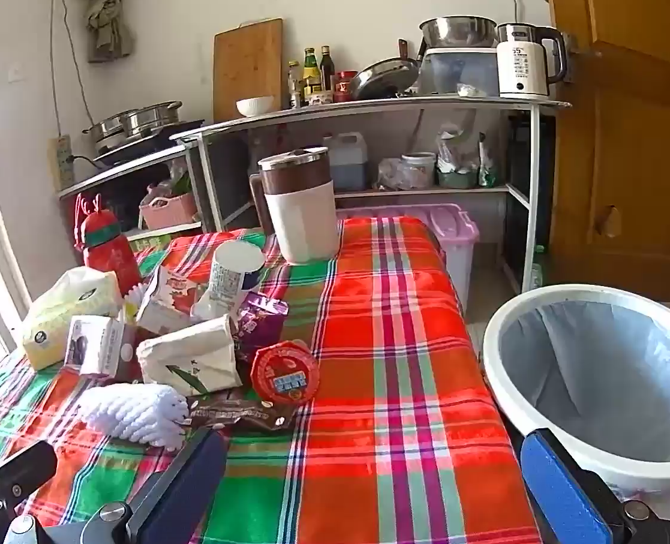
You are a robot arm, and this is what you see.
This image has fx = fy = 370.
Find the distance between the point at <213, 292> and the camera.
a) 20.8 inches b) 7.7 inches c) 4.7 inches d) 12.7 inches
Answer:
d
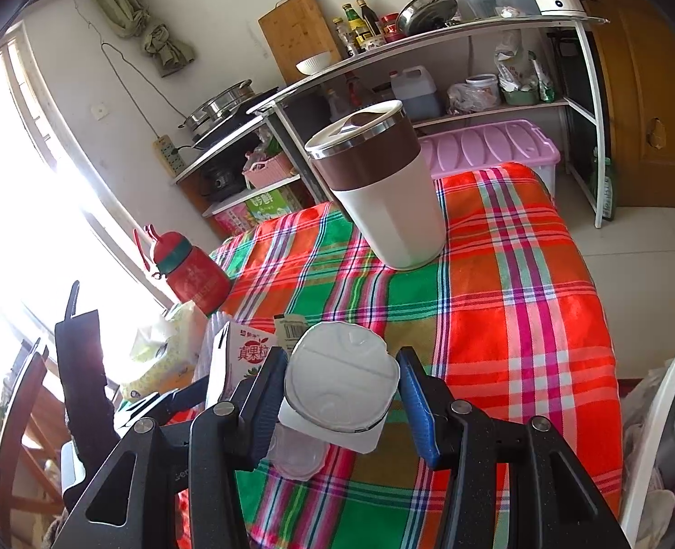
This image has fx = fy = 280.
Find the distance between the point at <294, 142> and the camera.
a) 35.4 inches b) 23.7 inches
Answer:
a
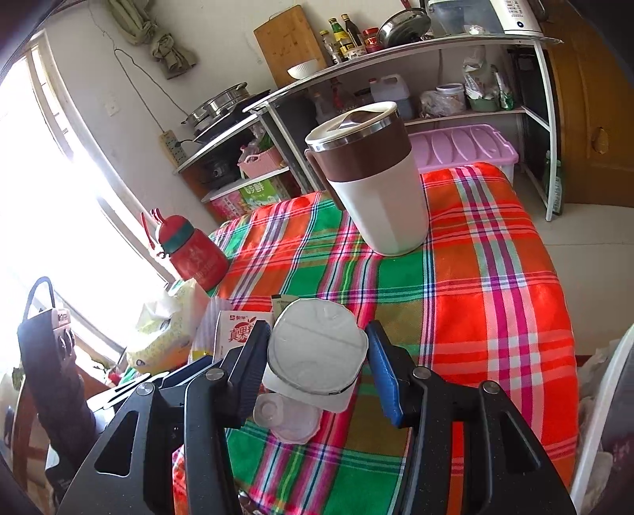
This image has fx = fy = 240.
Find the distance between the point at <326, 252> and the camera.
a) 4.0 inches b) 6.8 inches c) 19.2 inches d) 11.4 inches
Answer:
d
